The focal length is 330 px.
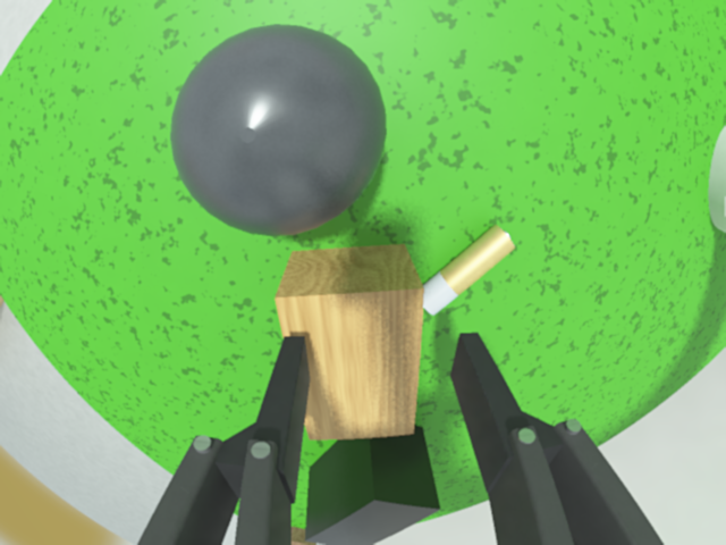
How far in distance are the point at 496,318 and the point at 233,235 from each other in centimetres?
14.2

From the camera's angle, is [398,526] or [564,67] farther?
[398,526]

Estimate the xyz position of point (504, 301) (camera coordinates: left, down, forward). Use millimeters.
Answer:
(-76, 16, 166)

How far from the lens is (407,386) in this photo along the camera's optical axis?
13.2cm

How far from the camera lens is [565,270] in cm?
16.0

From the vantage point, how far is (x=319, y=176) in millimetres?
74

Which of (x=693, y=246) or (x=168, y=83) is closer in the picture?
(x=168, y=83)

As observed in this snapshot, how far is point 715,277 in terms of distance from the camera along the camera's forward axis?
17.3 cm

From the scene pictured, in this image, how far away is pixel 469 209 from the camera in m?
0.143

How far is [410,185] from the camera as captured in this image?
0.137 meters

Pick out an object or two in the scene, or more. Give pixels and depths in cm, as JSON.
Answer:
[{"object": "ball", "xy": [278, 130], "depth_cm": 6.4}, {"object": "battery", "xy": [466, 268], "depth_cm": 14.1}, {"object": "block", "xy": [356, 337], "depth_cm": 11.9}]

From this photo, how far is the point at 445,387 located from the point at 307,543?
273 millimetres

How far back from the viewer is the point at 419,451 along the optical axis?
0.611 ft

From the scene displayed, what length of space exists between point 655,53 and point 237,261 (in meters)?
0.256

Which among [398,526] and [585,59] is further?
[398,526]

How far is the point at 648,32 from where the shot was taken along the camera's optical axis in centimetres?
9.7

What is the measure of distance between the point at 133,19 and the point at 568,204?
0.230 m

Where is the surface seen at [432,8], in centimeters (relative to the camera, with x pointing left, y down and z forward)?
(-2.9, -10.8, 10.3)
